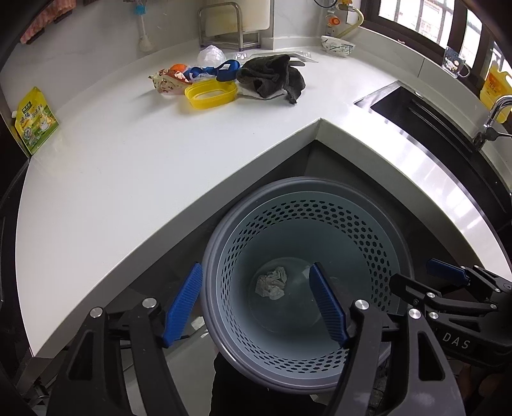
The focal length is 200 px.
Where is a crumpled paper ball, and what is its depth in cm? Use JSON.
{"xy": [271, 283], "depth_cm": 40.0}
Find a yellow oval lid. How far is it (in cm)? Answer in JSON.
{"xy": [211, 93], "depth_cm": 25.3}
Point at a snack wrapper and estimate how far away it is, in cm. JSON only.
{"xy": [166, 83], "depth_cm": 23.1}
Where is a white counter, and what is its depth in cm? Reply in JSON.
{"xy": [127, 166], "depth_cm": 17.7}
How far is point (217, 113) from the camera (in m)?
0.220
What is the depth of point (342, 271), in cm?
35.0
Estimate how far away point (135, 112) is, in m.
0.242
